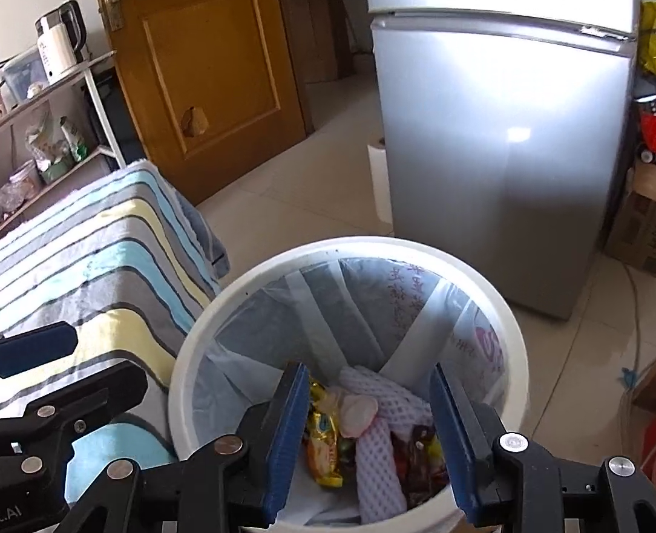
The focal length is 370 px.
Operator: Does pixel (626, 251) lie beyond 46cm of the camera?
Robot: Yes
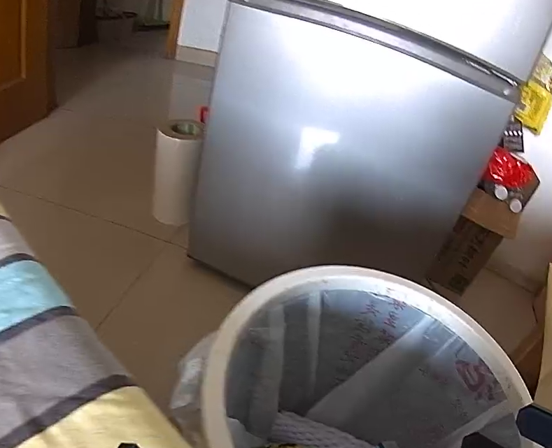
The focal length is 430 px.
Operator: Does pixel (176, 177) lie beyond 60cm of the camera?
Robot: Yes
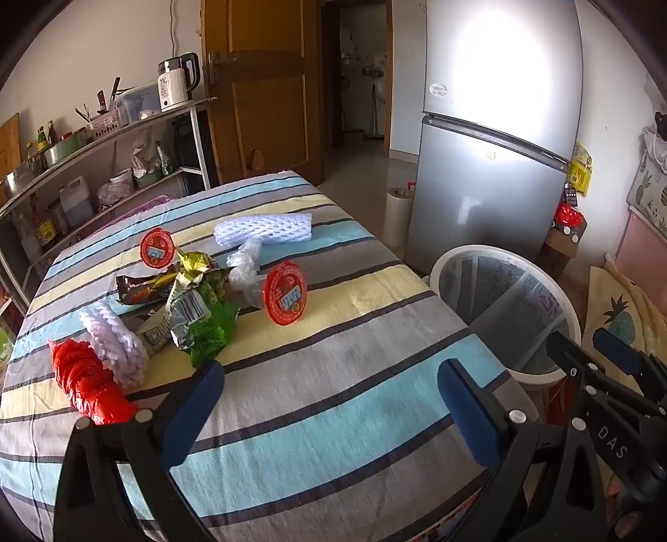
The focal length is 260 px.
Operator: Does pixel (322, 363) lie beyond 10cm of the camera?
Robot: Yes
